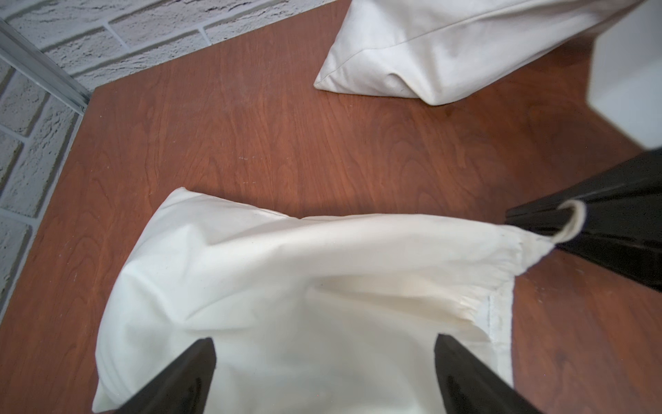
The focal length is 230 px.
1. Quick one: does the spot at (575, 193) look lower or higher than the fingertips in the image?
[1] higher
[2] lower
1
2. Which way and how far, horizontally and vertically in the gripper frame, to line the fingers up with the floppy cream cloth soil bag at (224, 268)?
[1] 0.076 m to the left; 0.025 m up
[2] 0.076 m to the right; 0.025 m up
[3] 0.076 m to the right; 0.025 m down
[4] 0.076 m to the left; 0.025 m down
4
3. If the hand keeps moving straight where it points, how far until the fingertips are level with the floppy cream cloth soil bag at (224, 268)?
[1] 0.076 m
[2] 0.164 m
1
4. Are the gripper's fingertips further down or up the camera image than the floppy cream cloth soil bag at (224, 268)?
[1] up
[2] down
2
